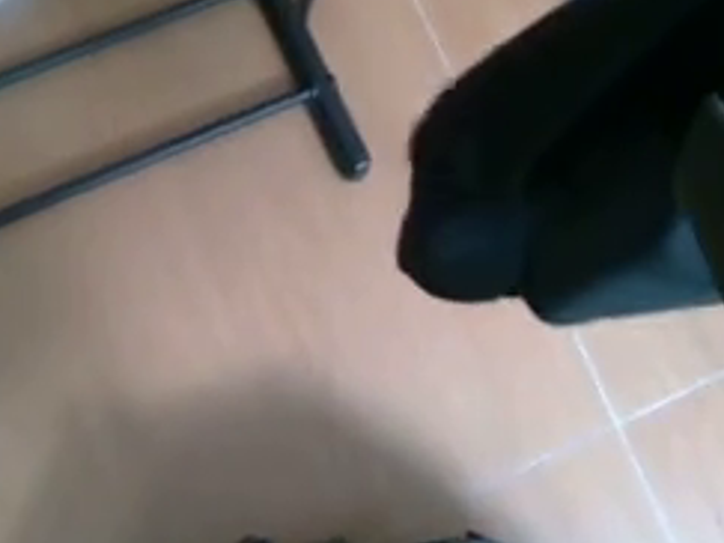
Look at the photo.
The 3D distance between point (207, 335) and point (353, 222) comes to 0.23m.
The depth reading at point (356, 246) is 1.24m.
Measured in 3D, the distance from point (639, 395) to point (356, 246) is 0.40m.
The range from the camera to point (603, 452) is 1.25m.
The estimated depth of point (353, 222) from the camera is 1.24m.
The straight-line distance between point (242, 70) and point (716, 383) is 0.72m.
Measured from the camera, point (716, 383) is 1.30m away.
